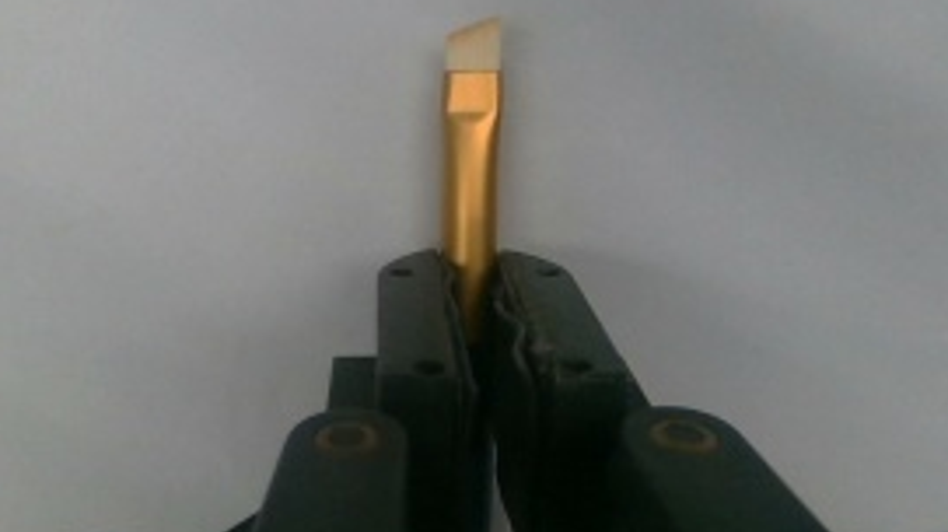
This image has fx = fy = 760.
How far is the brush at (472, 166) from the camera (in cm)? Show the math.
Physical span ≈ 4.3 cm
Endpoints: (472, 26), (472, 337)
Apparent span = 337 - 26 = 311 px
Distance = focal length × physical span / apparent span = 760 × 4.3 / 311 = 10.5 cm
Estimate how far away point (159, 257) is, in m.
0.108
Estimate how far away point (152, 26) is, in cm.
10.3
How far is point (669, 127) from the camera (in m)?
0.106
